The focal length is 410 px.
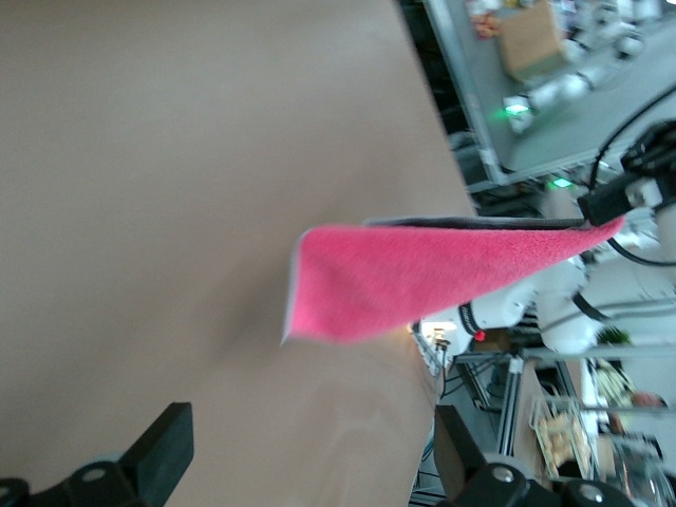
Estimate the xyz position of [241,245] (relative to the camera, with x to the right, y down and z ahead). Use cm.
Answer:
(-16.0, -2.0, 65.4)

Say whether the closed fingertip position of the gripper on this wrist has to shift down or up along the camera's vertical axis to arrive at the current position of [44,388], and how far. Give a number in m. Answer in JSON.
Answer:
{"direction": "down", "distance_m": 0.071}

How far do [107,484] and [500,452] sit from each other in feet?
6.132

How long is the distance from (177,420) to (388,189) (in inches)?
39.28

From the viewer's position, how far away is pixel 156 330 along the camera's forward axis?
0.520m

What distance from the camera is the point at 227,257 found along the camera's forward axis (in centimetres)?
62.9

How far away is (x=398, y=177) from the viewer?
114.9cm

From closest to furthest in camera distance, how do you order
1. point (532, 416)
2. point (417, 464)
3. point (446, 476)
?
1. point (446, 476)
2. point (417, 464)
3. point (532, 416)

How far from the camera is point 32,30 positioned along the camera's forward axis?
461mm

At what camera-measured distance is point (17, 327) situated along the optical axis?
40.5 cm

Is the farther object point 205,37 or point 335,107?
point 335,107

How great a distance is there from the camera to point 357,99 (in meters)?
1.038

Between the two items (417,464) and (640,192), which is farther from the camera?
(417,464)

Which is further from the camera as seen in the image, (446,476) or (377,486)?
(377,486)

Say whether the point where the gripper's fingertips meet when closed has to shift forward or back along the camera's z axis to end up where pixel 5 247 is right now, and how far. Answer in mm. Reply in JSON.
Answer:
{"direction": "forward", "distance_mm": 245}

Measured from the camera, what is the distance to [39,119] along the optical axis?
45.1cm

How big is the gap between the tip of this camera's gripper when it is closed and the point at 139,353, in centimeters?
41.2

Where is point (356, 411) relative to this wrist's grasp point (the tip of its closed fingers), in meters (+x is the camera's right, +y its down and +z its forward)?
(0.041, 0.247, 0.658)

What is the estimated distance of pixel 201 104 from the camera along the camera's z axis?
0.635 metres

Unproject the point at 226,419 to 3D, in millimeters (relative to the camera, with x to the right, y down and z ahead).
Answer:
(-163, 231, 580)

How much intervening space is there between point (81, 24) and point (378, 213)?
0.691 meters

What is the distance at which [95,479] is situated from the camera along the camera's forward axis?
0.334 feet

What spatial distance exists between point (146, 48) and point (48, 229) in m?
0.299

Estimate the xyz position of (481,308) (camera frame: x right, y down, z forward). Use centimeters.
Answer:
(35.4, 12.9, 103.5)

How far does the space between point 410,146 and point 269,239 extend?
711 millimetres

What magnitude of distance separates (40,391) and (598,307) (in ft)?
3.072

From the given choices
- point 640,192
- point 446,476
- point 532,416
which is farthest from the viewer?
point 532,416
